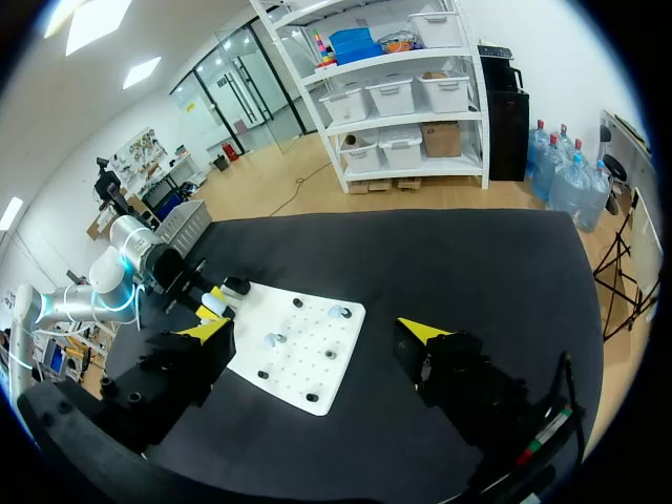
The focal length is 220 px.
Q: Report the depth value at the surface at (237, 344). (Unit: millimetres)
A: It's 317 millimetres away.
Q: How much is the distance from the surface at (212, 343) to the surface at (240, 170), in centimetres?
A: approx 369.1 centimetres
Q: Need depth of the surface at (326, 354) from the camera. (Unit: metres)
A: The depth is 0.255 metres.
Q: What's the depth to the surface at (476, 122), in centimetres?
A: I'd estimate 113.3 centimetres.
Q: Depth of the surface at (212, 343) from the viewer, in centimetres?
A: About 7.9 centimetres.
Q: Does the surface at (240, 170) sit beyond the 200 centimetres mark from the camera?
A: yes
